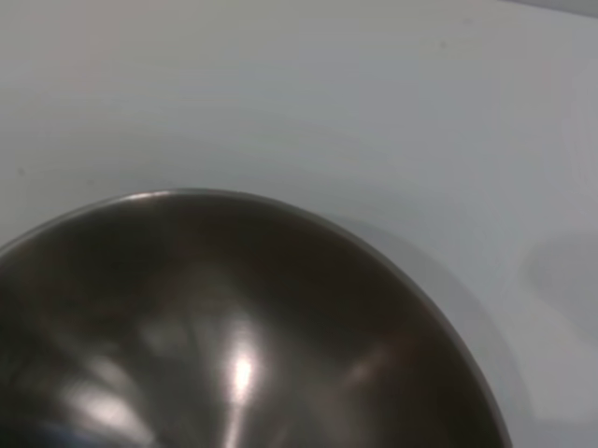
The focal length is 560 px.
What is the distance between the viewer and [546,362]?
276 millimetres

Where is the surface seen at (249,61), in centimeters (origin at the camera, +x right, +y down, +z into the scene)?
(-3.5, -10.1, 35.0)

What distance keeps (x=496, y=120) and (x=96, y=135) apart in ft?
0.76

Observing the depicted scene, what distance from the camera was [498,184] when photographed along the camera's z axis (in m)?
0.31

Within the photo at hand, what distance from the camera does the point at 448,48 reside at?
1.152 ft

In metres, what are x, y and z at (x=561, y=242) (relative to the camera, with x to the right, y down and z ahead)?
(0.134, 0.009, 0.300)

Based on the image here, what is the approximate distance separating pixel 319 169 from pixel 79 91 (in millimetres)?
155

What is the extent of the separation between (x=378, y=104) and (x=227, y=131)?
0.09 meters

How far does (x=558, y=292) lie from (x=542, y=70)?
5.44 inches

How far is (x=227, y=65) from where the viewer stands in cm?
34.8

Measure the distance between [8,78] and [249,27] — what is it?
0.500ft

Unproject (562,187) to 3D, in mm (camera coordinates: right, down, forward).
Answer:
(140, -21, 311)

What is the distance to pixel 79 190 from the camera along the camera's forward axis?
0.32 metres

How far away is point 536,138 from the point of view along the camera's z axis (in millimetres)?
324

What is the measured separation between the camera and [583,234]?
11.85 inches

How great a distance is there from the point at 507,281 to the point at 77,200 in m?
0.24

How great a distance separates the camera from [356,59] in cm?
34.9

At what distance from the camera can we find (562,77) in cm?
33.9
